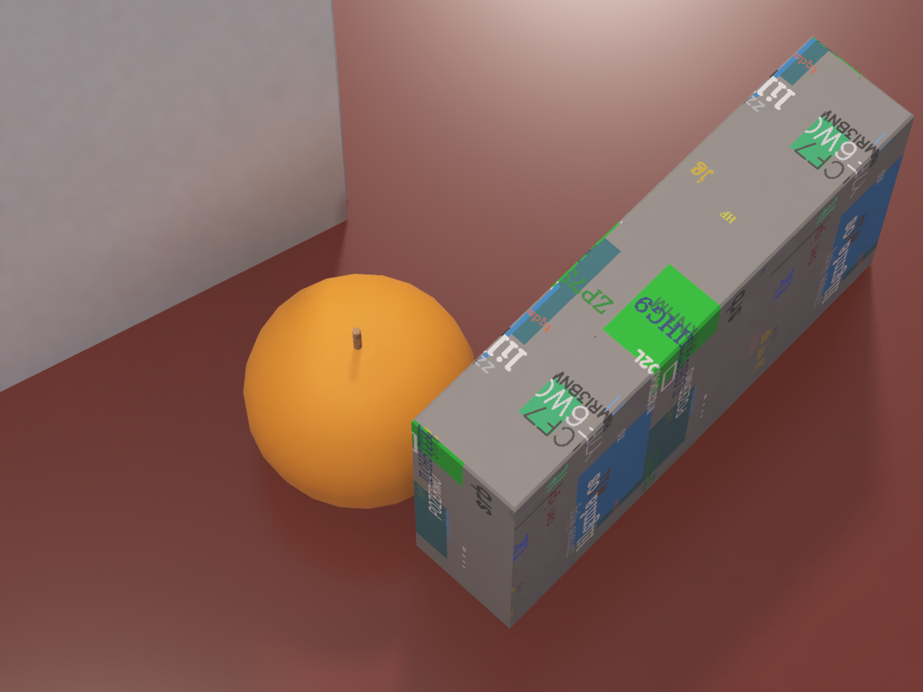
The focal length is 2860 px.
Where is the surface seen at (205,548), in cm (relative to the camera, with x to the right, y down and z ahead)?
(-7.8, 6.2, 87.7)

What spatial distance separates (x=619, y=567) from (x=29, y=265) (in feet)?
0.658

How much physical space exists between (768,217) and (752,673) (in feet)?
0.468

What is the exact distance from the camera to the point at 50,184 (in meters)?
0.807

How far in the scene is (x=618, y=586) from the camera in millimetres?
872

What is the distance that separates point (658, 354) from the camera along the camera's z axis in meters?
0.796

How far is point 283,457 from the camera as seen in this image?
84.4 cm

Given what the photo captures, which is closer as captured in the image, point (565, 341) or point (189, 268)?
point (565, 341)

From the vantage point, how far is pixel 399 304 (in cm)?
84.4

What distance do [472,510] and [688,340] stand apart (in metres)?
0.077

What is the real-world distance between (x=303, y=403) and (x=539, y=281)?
4.53 inches

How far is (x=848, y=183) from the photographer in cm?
82.1

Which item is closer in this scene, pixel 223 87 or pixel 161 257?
pixel 223 87

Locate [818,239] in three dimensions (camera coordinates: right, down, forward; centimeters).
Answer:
(10.5, -3.1, 83.8)

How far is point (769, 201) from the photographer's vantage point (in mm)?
816

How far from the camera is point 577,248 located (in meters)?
0.920

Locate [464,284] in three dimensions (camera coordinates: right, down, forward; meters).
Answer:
(0.001, -0.020, 0.915)

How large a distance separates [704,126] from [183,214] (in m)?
0.183

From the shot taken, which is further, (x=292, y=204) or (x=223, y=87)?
(x=292, y=204)

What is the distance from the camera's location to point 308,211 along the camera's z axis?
35.63 inches

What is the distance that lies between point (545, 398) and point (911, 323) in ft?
0.556
